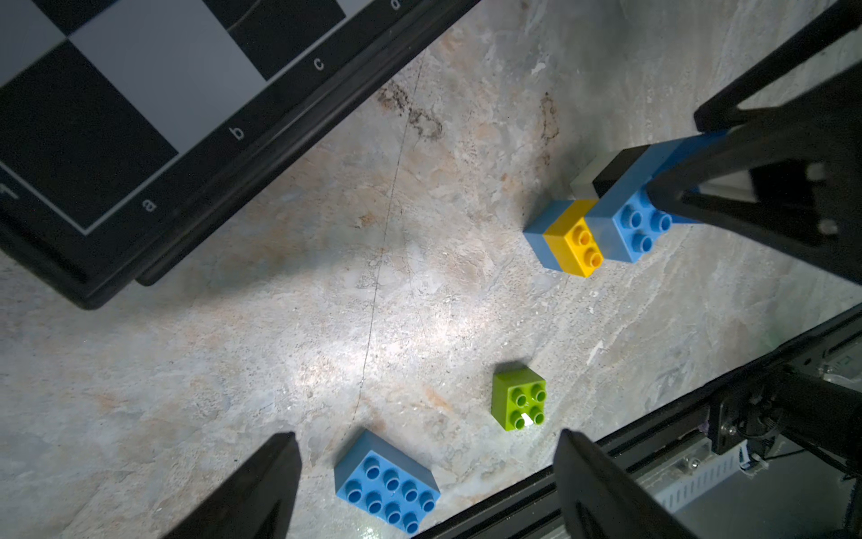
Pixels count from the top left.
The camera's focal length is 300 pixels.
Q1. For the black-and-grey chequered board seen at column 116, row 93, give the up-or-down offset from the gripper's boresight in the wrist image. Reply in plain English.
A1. A correction of 93 millimetres up.

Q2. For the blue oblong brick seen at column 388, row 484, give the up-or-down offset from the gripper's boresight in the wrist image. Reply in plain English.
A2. A correction of 101 millimetres down.

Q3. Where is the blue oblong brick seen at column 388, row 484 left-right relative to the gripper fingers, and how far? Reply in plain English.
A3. It comes to 22 millimetres left.

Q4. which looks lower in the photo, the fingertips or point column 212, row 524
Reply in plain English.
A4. In the photo, point column 212, row 524 appears lower than the fingertips.

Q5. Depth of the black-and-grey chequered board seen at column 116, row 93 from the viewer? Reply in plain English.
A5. The black-and-grey chequered board seen at column 116, row 93 sits about 100 millimetres away.

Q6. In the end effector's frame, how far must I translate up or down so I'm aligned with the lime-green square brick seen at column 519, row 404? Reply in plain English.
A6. The up/down move of the end effector in its own frame that lines it up with the lime-green square brick seen at column 519, row 404 is 77 millimetres down.

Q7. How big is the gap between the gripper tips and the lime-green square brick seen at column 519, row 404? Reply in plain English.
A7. The gap is 130 millimetres.

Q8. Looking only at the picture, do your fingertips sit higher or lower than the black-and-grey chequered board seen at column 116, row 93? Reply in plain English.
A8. In the picture, the fingertips appear lower than the black-and-grey chequered board seen at column 116, row 93.

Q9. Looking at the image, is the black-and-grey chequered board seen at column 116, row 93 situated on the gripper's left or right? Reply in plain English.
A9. From what I can see, left.

